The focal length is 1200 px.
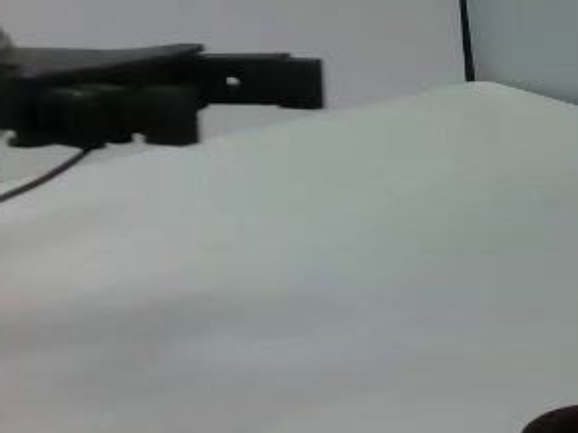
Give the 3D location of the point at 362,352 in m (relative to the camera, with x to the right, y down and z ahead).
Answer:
(0.034, 0.062, 0.552)

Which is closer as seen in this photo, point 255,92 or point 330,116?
point 255,92

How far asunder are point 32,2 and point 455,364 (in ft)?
1.584

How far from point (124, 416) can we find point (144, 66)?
158 mm

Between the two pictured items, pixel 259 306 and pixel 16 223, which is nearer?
pixel 259 306

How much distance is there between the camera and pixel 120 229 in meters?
0.768

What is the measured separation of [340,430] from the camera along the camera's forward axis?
1.605ft

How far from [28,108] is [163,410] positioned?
0.152m

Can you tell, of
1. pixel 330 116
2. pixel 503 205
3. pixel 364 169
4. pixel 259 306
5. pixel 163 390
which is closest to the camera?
pixel 163 390

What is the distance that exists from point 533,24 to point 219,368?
0.502 metres

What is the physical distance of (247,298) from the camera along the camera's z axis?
63.3cm

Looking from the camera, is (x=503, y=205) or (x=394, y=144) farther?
(x=394, y=144)

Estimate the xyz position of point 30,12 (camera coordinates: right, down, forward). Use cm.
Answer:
(-18.2, -14.6, 87.8)

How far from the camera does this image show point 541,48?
0.945 meters

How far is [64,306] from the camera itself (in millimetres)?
657

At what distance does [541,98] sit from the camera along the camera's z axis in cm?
96.0

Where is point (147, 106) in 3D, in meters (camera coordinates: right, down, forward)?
(-0.050, -0.039, 0.432)

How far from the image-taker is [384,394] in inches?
20.15

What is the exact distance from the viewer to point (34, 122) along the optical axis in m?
0.447

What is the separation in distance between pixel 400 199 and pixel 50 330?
0.237m

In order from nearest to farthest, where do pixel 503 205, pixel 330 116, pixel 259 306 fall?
pixel 259 306
pixel 503 205
pixel 330 116

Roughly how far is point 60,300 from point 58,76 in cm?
24.2

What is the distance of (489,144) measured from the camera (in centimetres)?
85.0
